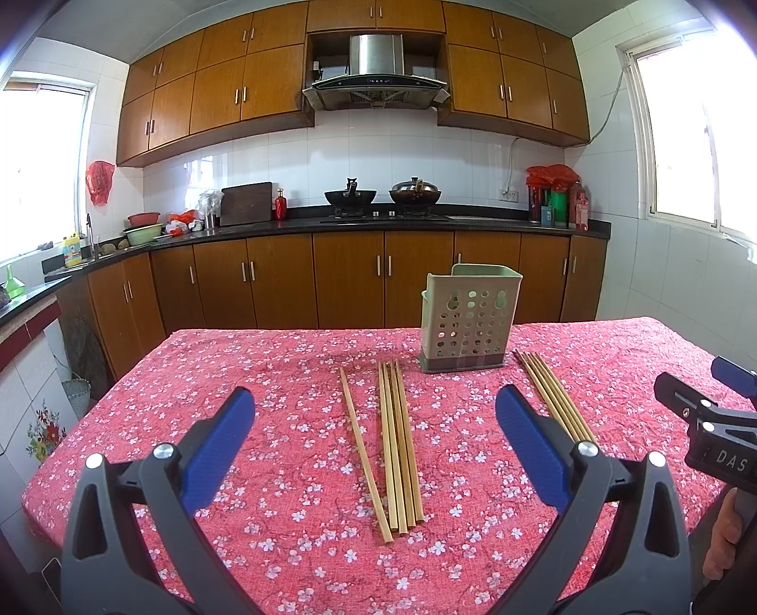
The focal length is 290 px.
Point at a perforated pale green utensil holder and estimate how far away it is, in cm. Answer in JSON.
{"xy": [466, 322], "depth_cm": 38.3}
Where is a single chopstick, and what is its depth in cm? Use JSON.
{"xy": [361, 449], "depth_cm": 26.7}
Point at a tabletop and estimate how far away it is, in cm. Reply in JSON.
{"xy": [283, 543], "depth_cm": 16.2}
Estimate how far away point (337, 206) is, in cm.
167.8
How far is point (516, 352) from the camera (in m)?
0.451
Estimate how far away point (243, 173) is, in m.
1.883
